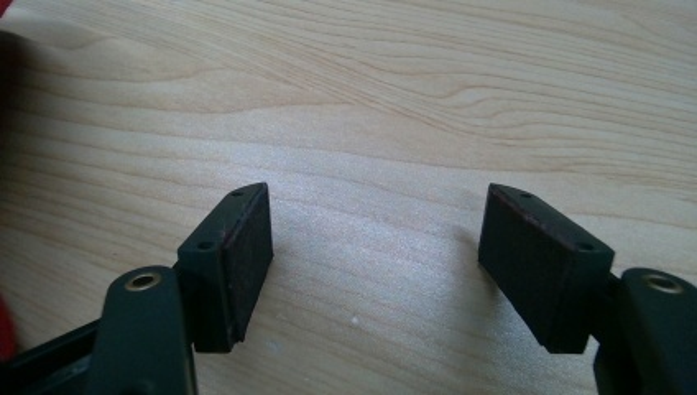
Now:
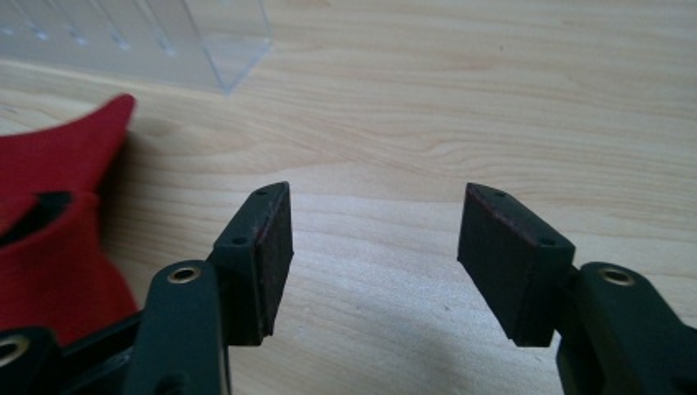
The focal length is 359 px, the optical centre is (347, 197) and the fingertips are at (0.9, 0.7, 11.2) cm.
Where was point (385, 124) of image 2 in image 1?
[392, 57]
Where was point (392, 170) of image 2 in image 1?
[401, 120]
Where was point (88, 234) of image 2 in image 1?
out of view
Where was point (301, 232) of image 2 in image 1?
[274, 201]
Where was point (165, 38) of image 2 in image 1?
out of view
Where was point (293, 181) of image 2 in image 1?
[264, 127]
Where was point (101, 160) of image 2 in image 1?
out of view
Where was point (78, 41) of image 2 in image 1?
out of view
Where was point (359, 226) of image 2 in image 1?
[355, 196]
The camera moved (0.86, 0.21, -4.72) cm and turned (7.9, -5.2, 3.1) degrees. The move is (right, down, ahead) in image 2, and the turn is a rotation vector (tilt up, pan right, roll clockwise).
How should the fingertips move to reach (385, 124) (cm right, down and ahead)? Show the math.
Same point in image 1: (392, 57)
Lens distortion: small
Corrected for the turn = (392, 57) rotated by (-7.9, 5.2, -3.1) degrees = (417, 107)
Shift in x = 417 − 385 = 32 px
Pixels from centre = 417 − 347 = 70 px
Depth = (focal length × move right − pixels from centre × move ahead) ÷ shift = (359 × 0.86 − 70 × (-4.72)) ÷ 32 = (308.74 − (-330.4)) ÷ 32 = 639.14 ÷ 32 = 20.0 cm
Right of the camera = (x − centre x) × depth ÷ focal length = (385 − 347) × 20.0 ÷ 359 = 2.1 cm
Down from the camera = (y − centre y) × depth ÷ focal length = (124 − 197) × 20.0 ÷ 359 = -4.1 cm
From the fingertips = (right, down, depth) − fingertips = (2.1, -4.1, 20.0) − (0.9, 0.7, 11.2) = (1.2, -4.8, 8.8) cm
Between the fingers? no
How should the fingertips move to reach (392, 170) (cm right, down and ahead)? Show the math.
Same point in image 1: (401, 120)
Lens distortion: small
Corrected for the turn = (401, 120) rotated by (-7.9, 5.2, -3.1) degrees = (431, 166)
Shift in x = 431 − 392 = 39 px
Pixels from centre = 431 − 347 = 84 px
Depth = (focal length × move right − pixels from centre × move ahead) ÷ shift = (359 × 0.86 − 84 × (-4.72)) ÷ 39 = (308.74 − (-396.48)) ÷ 39 = 705.22 ÷ 39 = 18.1 cm
Right of the camera = (x − centre x) × depth ÷ focal length = (392 − 347) × 18.1 ÷ 359 = 2.3 cm
Down from the camera = (y − centre y) × depth ÷ focal length = (170 − 197) × 18.1 ÷ 359 = -1.4 cm
From the fingertips = (right, down, depth) − fingertips = (2.3, -1.4, 18.1) − (0.9, 0.7, 11.2) = (1.4, -2.1, 6.9) cm
Between the fingers? no
